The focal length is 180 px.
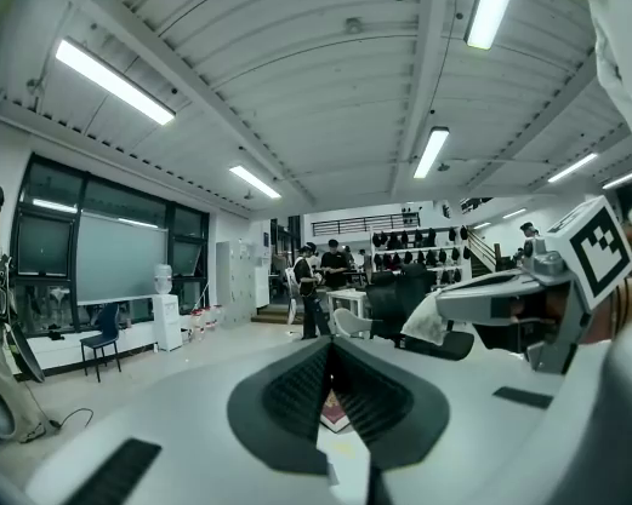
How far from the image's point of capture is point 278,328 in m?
3.542

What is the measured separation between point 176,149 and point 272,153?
1407 millimetres

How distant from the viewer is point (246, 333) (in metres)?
3.256

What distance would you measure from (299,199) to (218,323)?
3.162 meters

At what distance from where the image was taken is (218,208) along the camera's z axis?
3.889m

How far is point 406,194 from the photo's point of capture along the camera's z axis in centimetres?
380.6

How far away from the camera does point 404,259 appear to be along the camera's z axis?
3296 mm

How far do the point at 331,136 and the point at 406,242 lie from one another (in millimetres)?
2404

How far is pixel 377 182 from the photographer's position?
3528 millimetres

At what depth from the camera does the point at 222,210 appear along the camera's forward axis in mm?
4012

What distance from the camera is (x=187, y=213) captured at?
3469 millimetres

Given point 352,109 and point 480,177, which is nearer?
point 352,109

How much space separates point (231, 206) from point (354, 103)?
3.654 metres

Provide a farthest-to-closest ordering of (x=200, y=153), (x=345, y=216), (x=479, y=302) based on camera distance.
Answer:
1. (x=345, y=216)
2. (x=200, y=153)
3. (x=479, y=302)

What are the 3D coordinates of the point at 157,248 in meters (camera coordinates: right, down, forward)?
(-2.889, -0.047, 2.759)

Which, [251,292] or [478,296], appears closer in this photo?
[478,296]

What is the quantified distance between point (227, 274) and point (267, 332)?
144.0cm

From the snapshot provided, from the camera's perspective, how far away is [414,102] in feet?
4.345

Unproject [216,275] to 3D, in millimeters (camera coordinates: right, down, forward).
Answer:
(-2141, 503, 3686)

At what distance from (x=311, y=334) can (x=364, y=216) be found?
352.4cm

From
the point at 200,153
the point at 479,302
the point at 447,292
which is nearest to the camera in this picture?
the point at 479,302

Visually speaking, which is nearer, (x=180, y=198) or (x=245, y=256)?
(x=180, y=198)

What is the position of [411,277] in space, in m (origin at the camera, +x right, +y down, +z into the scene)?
(0.956, 0.261, 1.685)
